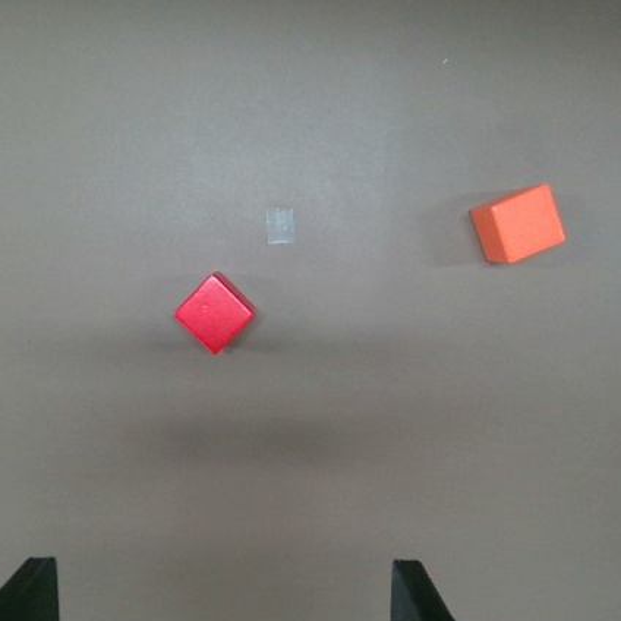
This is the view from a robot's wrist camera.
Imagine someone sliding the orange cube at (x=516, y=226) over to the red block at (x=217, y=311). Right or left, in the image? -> Left.
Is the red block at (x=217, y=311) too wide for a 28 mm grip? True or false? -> True.
